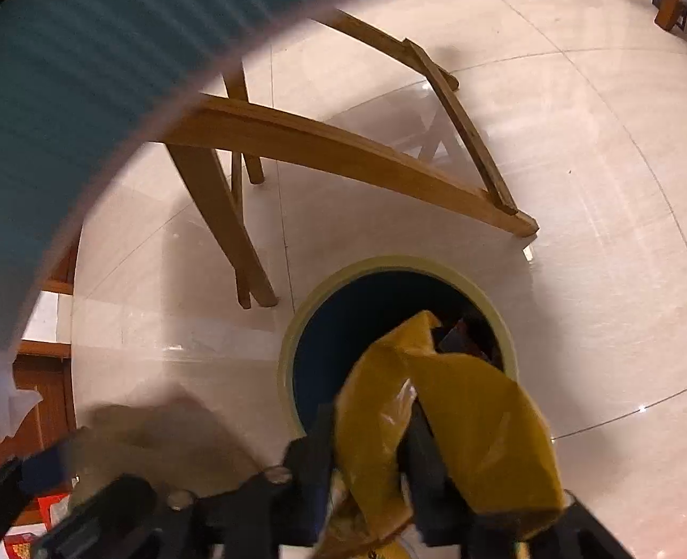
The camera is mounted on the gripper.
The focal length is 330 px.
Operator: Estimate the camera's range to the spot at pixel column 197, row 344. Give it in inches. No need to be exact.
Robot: 29
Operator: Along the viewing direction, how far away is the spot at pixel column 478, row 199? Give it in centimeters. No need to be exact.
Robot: 34
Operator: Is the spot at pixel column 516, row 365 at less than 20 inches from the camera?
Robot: Yes.
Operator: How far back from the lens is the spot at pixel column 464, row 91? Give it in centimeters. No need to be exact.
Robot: 59
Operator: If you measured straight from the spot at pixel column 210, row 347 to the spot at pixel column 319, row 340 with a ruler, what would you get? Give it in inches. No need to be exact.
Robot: 19
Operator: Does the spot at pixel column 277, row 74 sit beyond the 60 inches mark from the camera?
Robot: No.
